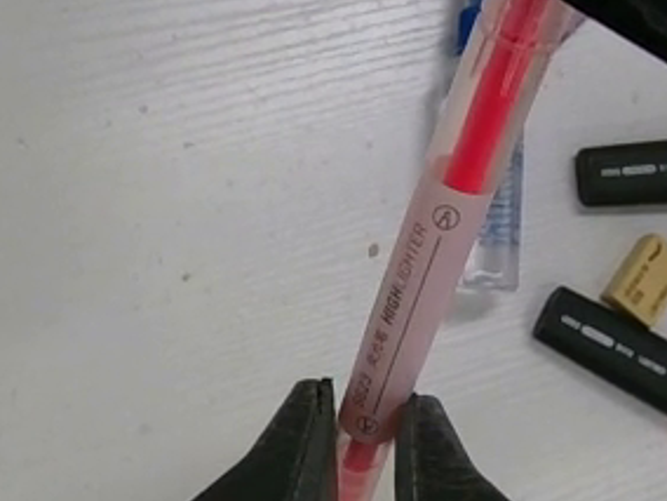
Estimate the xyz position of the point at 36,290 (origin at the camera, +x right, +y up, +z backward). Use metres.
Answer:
(-0.103, -0.014, -0.330)

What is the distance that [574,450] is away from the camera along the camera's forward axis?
14.04 inches

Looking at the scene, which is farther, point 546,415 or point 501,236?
point 546,415

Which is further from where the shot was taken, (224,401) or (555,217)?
(555,217)

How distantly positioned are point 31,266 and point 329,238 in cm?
10.6

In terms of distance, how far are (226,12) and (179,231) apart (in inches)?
3.28

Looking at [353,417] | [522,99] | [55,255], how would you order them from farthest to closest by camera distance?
[55,255]
[353,417]
[522,99]

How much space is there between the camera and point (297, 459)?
0.11 meters

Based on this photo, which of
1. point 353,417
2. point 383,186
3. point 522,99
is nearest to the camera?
point 522,99

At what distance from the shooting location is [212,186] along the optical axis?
0.34 metres

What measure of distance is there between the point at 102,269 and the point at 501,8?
24.6 centimetres

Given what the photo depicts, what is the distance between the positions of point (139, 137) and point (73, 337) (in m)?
0.07

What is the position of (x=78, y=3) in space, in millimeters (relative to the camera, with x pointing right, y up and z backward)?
(-90, 88, -343)

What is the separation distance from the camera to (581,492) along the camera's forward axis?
356mm

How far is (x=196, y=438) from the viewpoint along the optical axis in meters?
0.33

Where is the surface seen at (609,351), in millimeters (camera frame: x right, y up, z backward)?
(107, -39, -349)

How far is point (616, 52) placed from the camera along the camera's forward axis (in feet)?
1.23

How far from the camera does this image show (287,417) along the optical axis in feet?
0.41

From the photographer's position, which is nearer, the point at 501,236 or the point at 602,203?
the point at 501,236

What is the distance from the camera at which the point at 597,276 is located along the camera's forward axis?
36.5 centimetres

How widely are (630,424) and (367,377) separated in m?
0.26

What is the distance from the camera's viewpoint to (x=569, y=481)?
0.35 m

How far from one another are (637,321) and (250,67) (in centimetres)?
17.9
